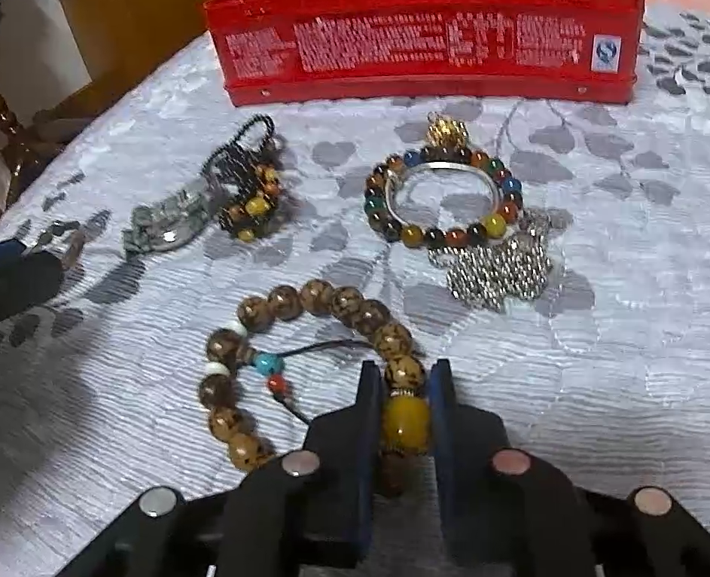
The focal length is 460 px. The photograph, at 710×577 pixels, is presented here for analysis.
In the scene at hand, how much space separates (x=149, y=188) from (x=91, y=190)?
0.05m

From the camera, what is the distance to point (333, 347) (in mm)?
146

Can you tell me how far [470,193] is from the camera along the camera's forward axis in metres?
0.18

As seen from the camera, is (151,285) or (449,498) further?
(151,285)

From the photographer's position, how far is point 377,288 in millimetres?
158

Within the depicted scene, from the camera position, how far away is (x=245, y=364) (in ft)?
0.48

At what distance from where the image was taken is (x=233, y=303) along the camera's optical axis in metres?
0.17

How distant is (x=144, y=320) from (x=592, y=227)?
175 millimetres

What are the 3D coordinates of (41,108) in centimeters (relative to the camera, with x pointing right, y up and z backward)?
(-130.3, 69.5, -146.5)

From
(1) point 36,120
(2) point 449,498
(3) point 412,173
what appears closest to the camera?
(2) point 449,498

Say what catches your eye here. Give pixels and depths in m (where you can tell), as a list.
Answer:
- wooden bead bracelet (284, 373)
- multicoloured bead bracelet (446, 203)
- grey leaf-patterned bedspread (705, 358): 0.114 m
- open red tin (427, 22): 0.202 m

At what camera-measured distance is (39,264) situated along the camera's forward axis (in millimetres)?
141

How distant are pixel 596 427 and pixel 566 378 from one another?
0.02 m

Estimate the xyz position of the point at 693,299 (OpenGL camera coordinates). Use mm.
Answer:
(115, -5, -128)

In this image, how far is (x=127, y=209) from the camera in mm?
221

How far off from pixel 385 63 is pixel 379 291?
13.8cm

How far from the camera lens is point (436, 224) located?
174 mm

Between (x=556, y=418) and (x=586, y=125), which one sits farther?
(x=586, y=125)
